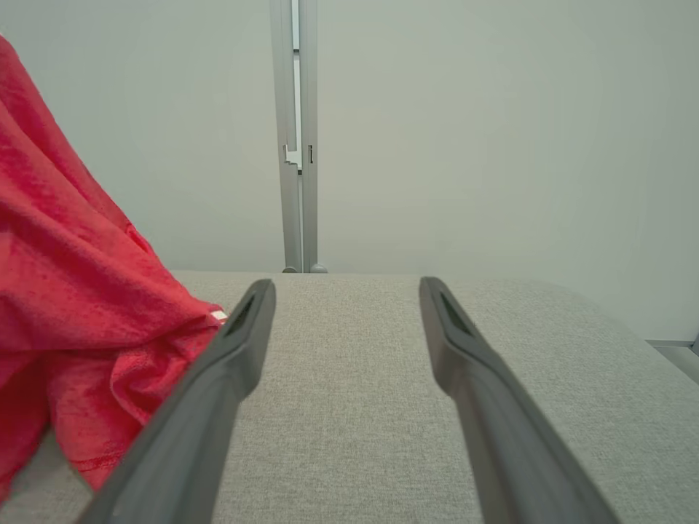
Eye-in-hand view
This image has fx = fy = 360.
### What depth does the camera see the surface at (242, 113) at?
68.2 cm

### How far does the camera sit from the surface at (451, 464)?
24.3 cm

### What's the depth to the surface at (320, 41)?
64.3 cm

### How far is the surface at (689, 409) from me, looking through this camera?
30.6 cm

### Is the surface at (395, 290) less than 87 cm out from the lens? (Y/N)
Y

### Give me the depth of the surface at (652, 118).
68.3 cm

### how far away is the surface at (207, 32) from the camera in this shot
62.7 cm

